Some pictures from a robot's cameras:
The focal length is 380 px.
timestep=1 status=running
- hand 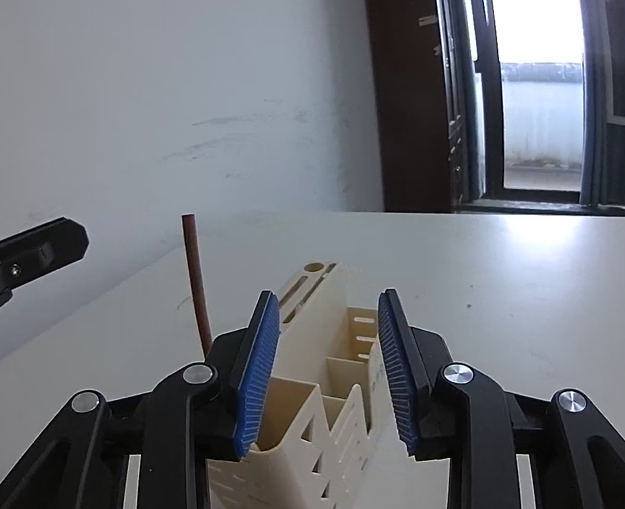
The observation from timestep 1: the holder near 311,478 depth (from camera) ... 19.8 centimeters
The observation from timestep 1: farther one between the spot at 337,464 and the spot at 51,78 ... the spot at 51,78
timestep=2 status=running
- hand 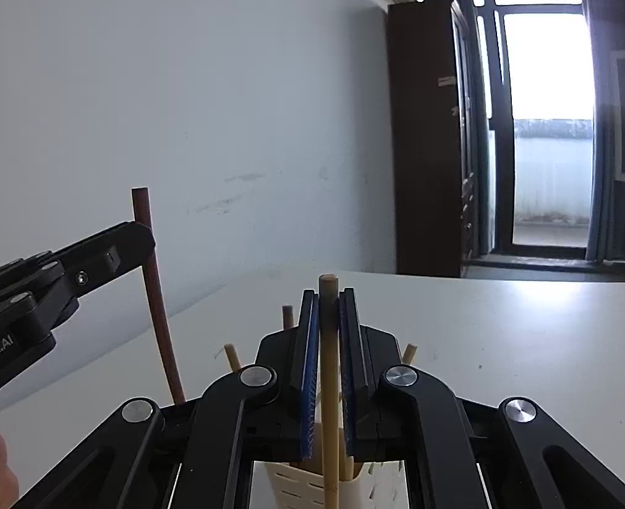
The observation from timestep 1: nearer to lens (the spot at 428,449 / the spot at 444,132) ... the spot at 428,449
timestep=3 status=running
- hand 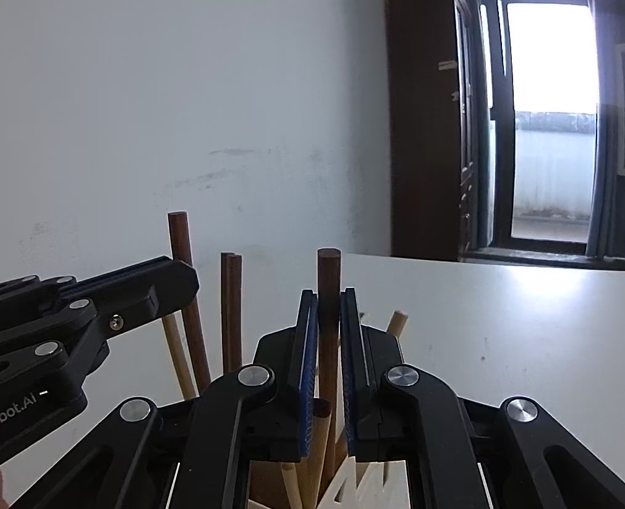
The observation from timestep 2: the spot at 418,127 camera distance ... 202.7 centimeters
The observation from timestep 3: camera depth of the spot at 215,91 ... 92.3 centimeters
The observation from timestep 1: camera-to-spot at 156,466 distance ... 5.9 centimeters
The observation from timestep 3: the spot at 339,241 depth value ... 165.9 centimeters
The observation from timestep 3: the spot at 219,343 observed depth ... 56.8 centimeters
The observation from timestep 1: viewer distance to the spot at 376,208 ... 215.6 centimeters
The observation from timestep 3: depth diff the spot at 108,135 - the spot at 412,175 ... -140.1 centimeters
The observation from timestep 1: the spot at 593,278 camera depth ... 47.9 centimeters
